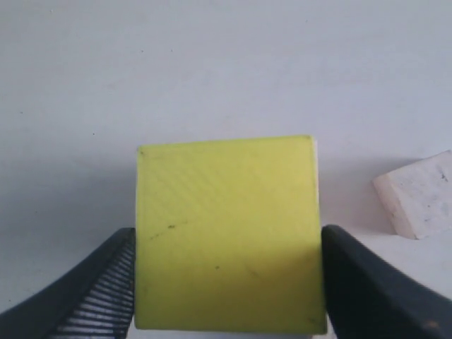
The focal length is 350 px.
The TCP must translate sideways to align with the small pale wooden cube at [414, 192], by 4.1in to the right.
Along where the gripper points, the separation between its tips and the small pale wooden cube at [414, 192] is 2.9in.
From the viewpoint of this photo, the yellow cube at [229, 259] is 4.2in away.
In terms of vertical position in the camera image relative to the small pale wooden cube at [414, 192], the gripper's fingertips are further down.
